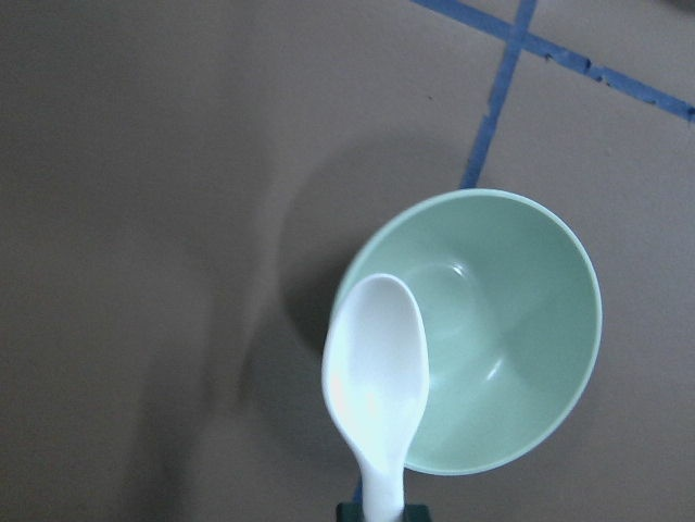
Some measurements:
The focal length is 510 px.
Estimate depth: the bowl at 510,325. Report lengths in cm.
About 27.9 centimetres.

